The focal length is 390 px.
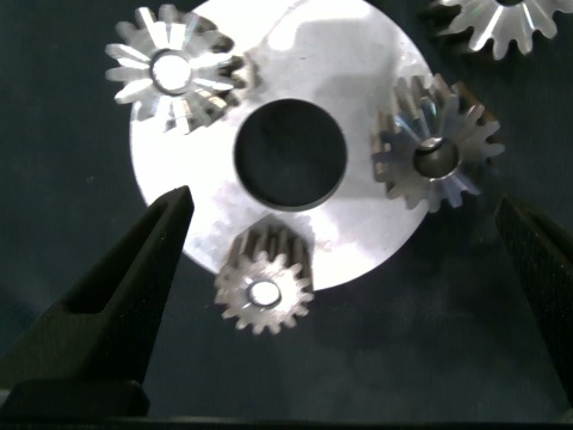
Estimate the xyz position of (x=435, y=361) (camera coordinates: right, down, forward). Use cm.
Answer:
(8.7, 8.6, 22.2)

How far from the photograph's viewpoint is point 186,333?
0.218 m

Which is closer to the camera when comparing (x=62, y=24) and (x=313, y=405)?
(x=62, y=24)

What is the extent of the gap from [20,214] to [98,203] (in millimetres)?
38

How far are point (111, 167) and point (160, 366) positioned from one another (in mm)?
117

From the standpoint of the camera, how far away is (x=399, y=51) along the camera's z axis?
0.154 metres

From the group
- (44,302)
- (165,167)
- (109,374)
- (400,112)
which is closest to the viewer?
(109,374)

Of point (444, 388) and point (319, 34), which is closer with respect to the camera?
point (319, 34)

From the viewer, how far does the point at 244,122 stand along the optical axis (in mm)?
171

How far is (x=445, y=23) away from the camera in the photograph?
5.46 inches

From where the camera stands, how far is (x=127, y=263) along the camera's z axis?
9.3 centimetres

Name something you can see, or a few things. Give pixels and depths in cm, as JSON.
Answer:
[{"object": "round silver plate", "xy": [174, 167], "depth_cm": 17.5}]

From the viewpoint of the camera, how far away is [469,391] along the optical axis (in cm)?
22.9

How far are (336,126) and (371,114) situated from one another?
0.017 meters

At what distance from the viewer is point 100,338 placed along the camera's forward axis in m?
0.071

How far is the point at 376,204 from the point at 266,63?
0.078m

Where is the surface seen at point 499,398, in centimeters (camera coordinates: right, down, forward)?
(13.3, 11.4, 23.1)

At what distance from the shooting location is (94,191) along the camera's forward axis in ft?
0.616
